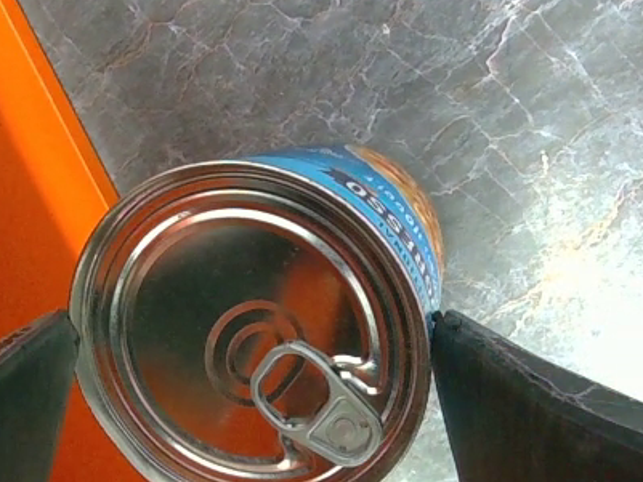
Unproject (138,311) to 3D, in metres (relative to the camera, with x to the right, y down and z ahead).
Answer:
(-0.041, 0.016, 0.138)

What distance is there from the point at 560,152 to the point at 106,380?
16.6 centimetres

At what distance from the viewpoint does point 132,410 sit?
142mm

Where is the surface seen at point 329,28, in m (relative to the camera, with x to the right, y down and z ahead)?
(0.002, -0.077, 0.229)

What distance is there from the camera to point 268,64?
0.774ft

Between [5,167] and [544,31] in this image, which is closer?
[544,31]

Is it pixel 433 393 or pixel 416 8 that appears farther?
pixel 433 393

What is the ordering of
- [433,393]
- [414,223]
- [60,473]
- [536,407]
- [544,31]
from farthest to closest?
1. [60,473]
2. [433,393]
3. [544,31]
4. [414,223]
5. [536,407]

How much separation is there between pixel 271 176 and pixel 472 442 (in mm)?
66

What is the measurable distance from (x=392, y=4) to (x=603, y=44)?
0.229 feet

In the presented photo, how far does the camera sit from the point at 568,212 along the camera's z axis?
225 mm

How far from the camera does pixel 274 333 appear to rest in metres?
0.136

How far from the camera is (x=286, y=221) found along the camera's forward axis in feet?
0.427

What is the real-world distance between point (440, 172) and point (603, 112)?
55 millimetres

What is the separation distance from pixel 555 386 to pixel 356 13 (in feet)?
0.536

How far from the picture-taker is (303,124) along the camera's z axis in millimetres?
237

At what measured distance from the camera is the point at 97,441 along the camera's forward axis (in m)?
0.273

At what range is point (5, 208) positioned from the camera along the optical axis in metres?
0.261

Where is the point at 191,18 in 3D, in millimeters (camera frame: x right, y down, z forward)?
(-50, -85, 238)

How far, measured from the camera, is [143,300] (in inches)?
5.40

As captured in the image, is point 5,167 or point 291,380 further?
point 5,167

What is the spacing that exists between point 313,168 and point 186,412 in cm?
6.3

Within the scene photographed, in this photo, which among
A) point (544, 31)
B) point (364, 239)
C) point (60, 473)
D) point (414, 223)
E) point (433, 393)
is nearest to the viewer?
point (364, 239)
